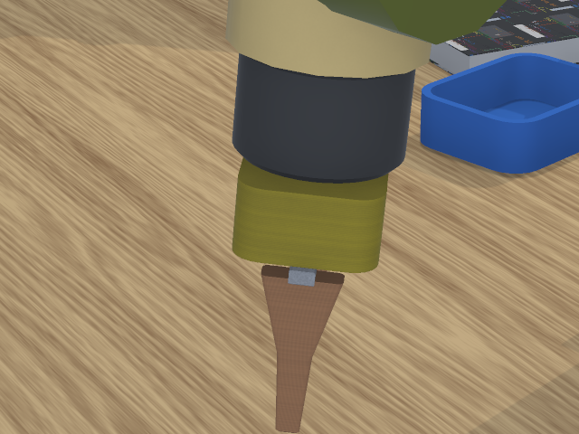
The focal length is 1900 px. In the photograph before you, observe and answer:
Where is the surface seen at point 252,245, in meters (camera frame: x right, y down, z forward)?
(-0.015, 0.011, 0.757)

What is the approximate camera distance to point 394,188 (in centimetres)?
129.4

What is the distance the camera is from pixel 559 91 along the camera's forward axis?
1.43m

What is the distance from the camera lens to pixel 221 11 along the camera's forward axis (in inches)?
65.07

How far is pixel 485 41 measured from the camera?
4.940 ft

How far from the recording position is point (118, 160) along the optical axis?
1.34m

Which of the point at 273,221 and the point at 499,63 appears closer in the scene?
the point at 273,221

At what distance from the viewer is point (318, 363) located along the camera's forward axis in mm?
1065

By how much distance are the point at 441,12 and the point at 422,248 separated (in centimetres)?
50.1

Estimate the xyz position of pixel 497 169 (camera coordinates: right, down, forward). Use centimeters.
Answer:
(14.5, -3.3, 132.1)

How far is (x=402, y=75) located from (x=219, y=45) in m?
0.83

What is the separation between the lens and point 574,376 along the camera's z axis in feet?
3.45

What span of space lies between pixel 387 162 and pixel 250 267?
1.388ft

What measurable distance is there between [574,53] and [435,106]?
22.4 centimetres

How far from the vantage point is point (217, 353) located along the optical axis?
1076mm

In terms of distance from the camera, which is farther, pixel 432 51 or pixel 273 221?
pixel 432 51

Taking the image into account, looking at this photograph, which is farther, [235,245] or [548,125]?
[548,125]
